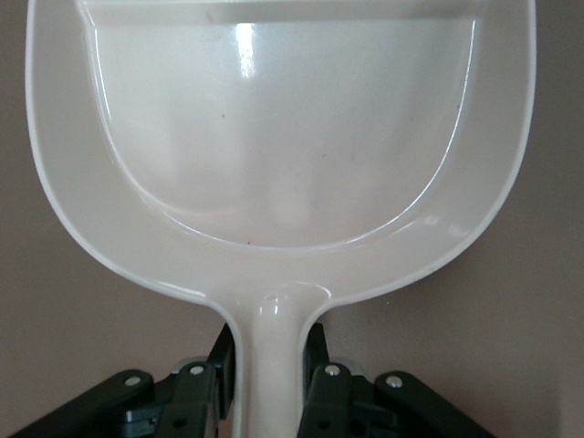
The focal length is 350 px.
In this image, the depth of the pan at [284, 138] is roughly 20.6 cm.
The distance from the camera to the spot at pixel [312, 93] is 20.3 cm.
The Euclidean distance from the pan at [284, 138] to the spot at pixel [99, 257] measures 11.5 cm.
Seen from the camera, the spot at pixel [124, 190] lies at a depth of 19.7 cm.
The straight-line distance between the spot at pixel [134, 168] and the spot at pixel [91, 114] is 3.6 cm.
